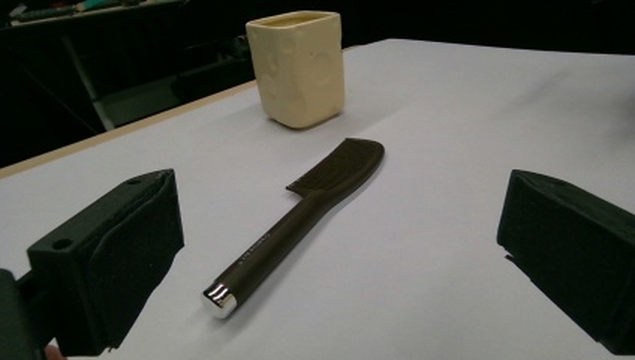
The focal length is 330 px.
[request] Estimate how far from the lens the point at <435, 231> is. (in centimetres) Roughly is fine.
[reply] approximately 22 centimetres
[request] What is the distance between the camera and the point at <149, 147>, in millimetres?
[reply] approximately 374 millimetres
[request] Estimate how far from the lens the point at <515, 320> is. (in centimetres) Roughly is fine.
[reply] approximately 16 centimetres
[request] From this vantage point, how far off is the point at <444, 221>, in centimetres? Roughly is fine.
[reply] approximately 23 centimetres
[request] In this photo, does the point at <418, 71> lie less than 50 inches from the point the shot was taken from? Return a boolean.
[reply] true
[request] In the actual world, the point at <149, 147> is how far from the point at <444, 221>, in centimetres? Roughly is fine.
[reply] approximately 33 centimetres
